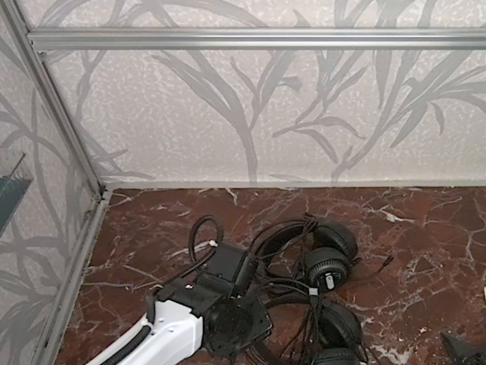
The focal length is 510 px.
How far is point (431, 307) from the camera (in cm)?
103.1
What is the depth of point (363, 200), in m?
1.215
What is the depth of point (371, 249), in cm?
112.0
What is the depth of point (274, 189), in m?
1.235
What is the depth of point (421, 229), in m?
1.157
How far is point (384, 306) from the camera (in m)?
1.025
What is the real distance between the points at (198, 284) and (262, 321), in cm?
13.9
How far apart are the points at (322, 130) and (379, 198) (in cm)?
21.4
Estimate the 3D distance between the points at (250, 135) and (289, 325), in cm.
45.5
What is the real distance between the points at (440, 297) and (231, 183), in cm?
58.4
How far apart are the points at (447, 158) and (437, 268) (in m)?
0.301
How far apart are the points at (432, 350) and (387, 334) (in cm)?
9.0
